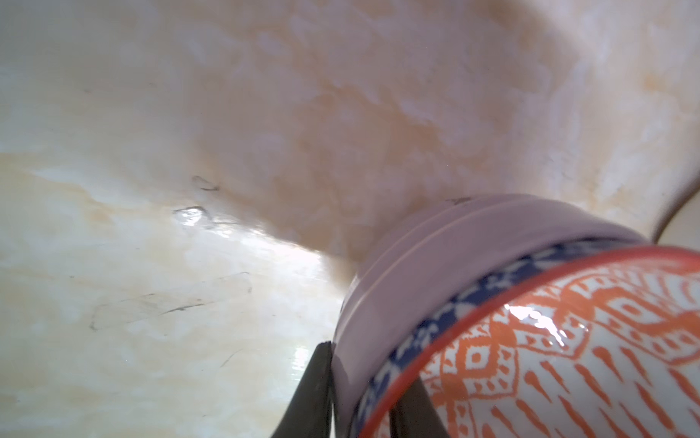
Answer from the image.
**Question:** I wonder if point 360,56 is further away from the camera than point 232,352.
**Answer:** No

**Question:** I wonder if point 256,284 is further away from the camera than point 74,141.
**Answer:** Yes

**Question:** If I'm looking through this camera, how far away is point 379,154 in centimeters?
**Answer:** Approximately 10.9 cm.

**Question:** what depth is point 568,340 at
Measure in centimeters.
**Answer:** About 10.5 cm.

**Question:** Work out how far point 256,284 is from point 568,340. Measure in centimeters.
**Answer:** I get 13.8 cm.

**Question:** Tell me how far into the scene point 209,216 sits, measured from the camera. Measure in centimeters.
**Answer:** Roughly 10.6 cm from the viewpoint.

